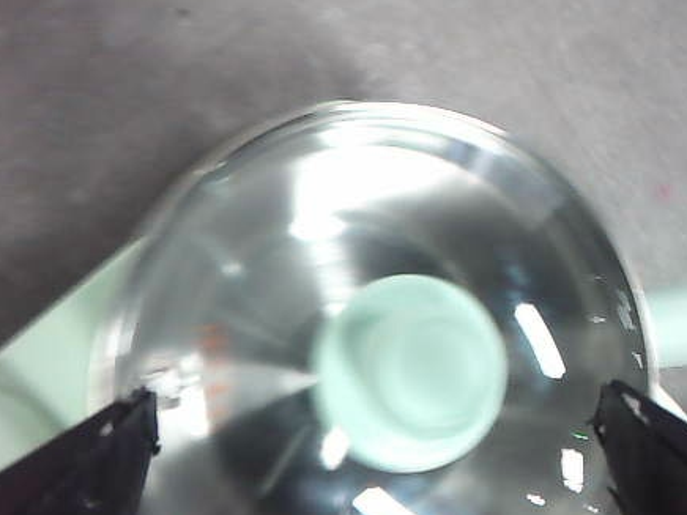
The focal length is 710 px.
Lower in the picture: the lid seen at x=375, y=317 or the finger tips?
The finger tips.
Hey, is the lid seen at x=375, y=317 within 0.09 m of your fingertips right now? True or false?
True.
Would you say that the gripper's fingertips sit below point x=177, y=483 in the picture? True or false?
False.
